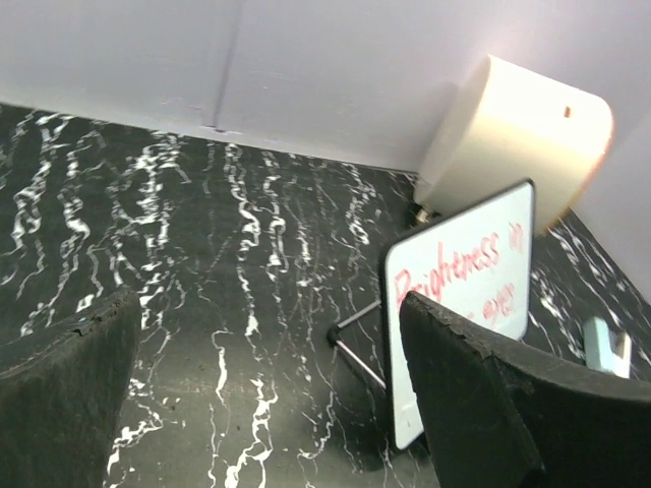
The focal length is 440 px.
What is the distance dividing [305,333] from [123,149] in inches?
14.90

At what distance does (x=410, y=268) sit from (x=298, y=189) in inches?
13.72

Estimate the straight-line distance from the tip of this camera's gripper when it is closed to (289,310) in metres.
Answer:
0.38

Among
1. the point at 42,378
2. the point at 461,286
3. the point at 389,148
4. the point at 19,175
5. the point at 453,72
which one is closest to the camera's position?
the point at 42,378

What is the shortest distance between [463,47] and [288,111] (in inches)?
11.55

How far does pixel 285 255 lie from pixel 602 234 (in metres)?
0.70

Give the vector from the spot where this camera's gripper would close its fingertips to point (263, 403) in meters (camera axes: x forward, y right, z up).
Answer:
(0.281, -0.042, -0.138)

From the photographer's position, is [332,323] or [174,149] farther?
[174,149]

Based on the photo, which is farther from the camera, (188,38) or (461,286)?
(188,38)

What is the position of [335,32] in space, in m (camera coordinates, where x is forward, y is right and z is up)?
(0.657, 0.013, 0.314)

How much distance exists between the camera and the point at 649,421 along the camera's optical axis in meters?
0.05

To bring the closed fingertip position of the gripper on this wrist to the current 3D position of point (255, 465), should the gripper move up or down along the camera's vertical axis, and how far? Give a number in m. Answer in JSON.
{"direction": "down", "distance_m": 0.179}

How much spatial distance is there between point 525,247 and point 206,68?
507 mm

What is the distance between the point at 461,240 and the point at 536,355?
356mm

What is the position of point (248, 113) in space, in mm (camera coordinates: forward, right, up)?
(717, -128, 215)

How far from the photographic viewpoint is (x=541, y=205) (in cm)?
62.9

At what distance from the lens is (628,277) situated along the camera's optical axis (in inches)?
33.76

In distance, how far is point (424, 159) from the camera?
857 millimetres

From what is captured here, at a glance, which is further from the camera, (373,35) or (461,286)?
(373,35)

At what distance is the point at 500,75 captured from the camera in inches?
24.25

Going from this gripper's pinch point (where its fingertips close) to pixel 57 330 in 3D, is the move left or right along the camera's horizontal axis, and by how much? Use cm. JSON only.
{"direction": "left", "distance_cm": 4.2}

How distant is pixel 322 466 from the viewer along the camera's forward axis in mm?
408

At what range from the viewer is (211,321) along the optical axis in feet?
1.54

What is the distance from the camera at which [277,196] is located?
26.07 inches

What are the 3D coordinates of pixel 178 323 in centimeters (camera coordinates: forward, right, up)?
(45.3, -15.7, -8.5)

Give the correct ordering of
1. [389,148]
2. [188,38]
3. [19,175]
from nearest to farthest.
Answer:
[19,175]
[188,38]
[389,148]

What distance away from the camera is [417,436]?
1.416ft
